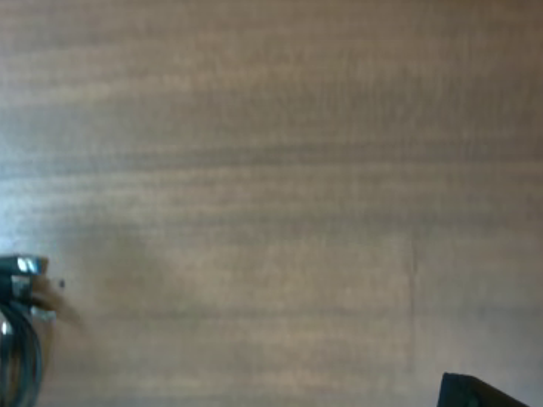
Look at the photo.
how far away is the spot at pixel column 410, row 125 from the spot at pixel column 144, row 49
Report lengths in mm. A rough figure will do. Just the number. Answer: 188
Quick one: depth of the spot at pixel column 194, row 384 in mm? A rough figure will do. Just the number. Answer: 310
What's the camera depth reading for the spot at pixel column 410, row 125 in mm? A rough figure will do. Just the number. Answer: 329
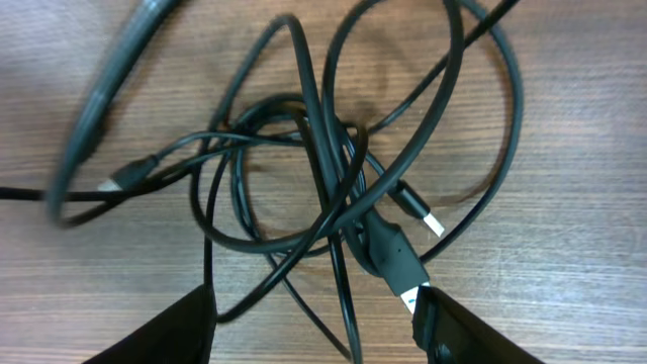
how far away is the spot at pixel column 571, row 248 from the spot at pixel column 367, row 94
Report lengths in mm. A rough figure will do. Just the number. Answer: 133
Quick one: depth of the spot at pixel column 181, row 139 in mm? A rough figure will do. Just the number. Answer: 164
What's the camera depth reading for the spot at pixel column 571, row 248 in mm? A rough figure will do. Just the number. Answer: 169
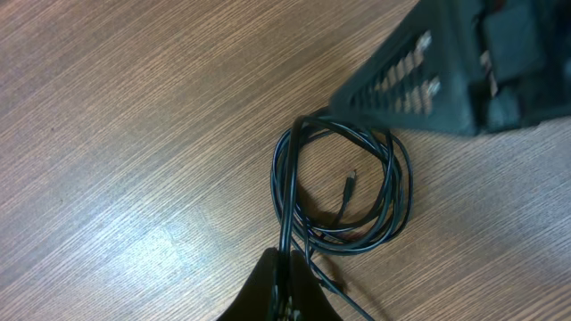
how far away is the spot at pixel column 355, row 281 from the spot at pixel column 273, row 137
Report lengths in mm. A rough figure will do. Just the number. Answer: 146
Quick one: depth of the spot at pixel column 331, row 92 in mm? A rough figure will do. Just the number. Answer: 264
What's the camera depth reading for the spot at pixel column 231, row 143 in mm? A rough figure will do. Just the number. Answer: 267
